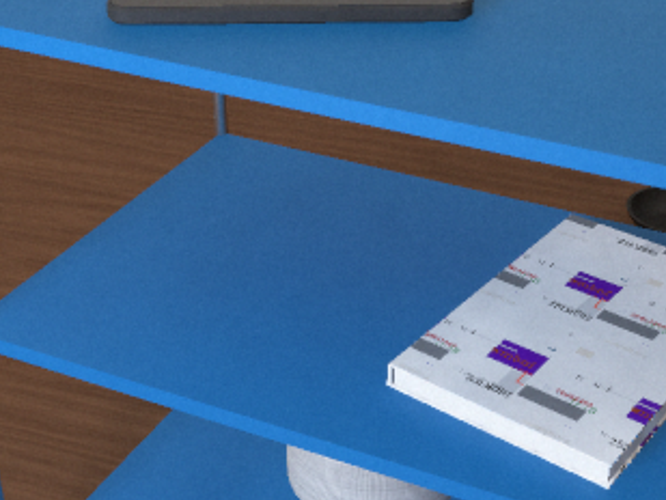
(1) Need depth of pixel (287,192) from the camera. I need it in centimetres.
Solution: Somewhere near 75.9 centimeters.
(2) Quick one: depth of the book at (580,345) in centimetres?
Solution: Estimated at 60.0 centimeters.
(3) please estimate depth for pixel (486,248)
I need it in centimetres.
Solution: I'd estimate 70.0 centimeters.
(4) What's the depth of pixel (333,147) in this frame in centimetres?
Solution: 119.7 centimeters or so.
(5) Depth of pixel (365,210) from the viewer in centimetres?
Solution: 74.0 centimeters, roughly.
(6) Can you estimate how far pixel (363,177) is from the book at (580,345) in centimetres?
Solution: That's roughly 22.0 centimeters.
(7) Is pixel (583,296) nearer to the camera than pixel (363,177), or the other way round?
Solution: Pixel (583,296) is closer.
